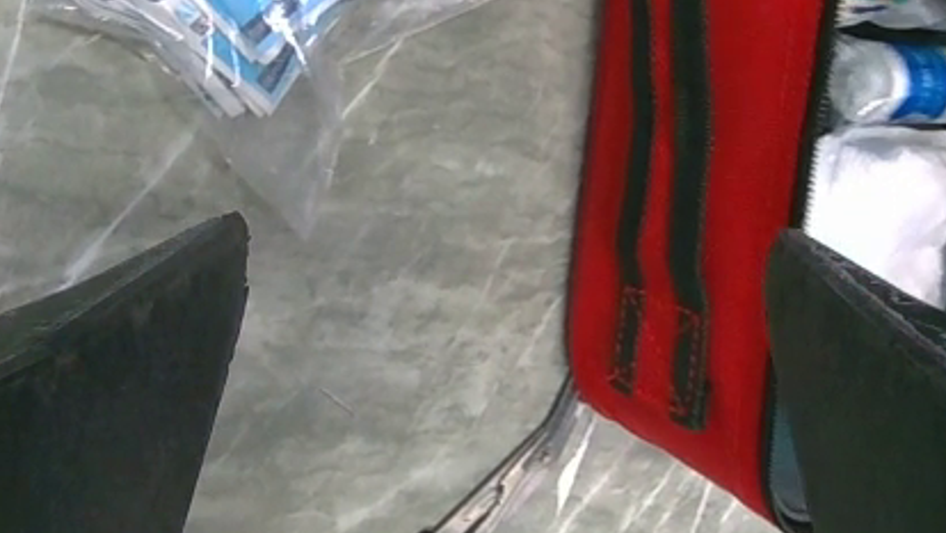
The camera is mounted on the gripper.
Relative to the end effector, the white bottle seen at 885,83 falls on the right.
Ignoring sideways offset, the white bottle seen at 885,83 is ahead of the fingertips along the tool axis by 5.7in.
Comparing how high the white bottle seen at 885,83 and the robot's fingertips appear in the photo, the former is higher.
